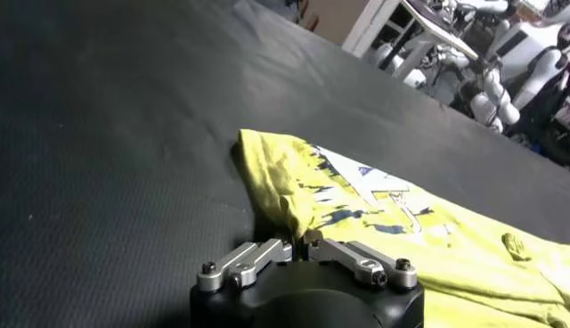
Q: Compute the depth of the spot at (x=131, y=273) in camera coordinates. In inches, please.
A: Somewhere near 7 in.
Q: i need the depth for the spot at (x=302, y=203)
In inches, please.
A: Approximately 10 in.
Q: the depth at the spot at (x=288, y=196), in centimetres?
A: Around 25 cm.
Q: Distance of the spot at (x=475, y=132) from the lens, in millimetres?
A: About 495 mm from the camera.
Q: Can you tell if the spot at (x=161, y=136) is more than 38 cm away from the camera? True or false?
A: False.
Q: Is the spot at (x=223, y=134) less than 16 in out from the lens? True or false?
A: True.
